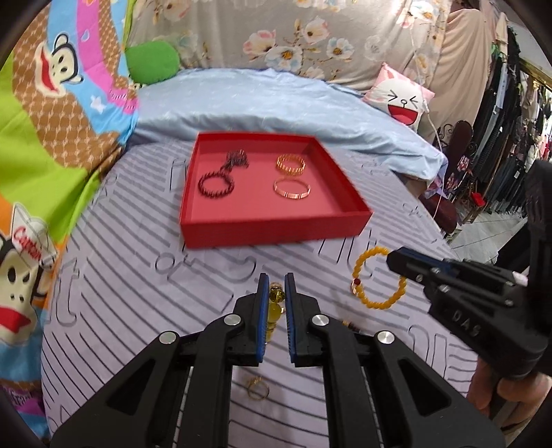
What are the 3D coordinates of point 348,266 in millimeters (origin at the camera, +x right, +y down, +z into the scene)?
(96, 56, 264)

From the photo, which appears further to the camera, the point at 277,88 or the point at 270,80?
the point at 270,80

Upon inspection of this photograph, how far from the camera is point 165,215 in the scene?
0.896ft

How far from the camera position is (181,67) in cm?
89.2

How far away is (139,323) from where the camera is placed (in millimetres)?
169

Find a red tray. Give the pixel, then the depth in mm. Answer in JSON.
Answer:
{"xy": [276, 229], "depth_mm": 245}

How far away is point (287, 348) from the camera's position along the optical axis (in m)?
0.185

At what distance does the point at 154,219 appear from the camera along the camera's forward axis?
0.265 meters

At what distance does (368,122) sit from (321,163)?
496mm

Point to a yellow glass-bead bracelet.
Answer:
[274, 310]

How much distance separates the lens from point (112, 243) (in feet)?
0.730

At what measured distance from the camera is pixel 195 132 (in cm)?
48.6

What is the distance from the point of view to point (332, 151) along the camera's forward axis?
0.493 meters

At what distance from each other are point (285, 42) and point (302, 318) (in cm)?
134.6

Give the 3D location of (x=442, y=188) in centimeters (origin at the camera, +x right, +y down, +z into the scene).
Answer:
(84.8, -18.0, 83.1)

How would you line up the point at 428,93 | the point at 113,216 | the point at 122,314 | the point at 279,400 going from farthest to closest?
1. the point at 428,93
2. the point at 113,216
3. the point at 122,314
4. the point at 279,400

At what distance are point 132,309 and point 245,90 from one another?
0.808m

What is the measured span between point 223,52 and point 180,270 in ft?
4.068

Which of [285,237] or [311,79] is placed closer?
[285,237]
